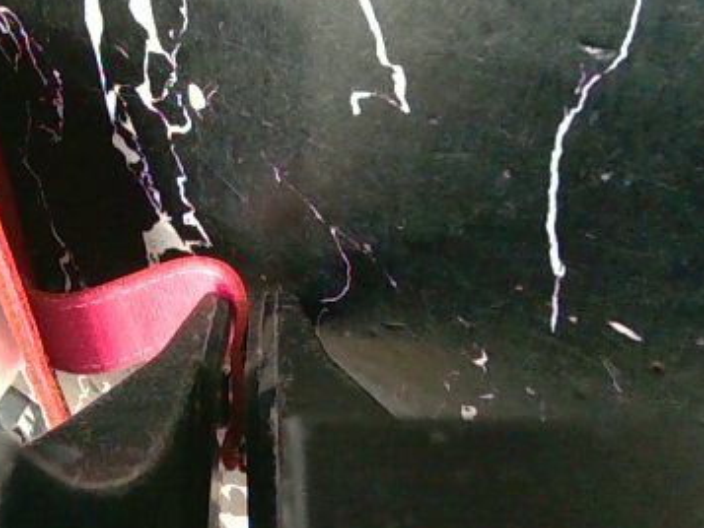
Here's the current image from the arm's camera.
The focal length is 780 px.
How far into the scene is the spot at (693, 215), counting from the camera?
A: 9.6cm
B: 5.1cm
A
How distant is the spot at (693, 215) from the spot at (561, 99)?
2.1cm
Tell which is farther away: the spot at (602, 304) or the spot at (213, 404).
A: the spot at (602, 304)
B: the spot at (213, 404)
A
